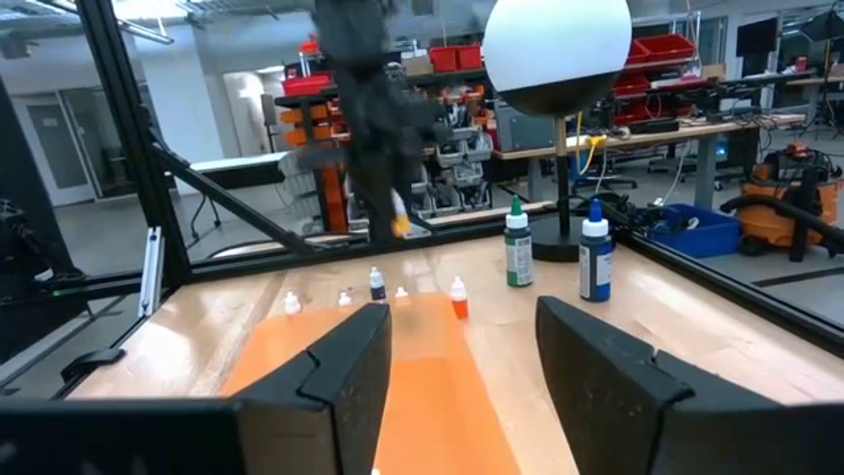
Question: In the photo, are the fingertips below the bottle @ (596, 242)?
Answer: Yes.

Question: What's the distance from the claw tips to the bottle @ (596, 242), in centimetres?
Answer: 41.5 centimeters in a straight line.

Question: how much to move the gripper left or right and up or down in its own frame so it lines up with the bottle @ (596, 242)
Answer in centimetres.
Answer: Move 18.4 centimeters to the right and 11.7 centimeters down.

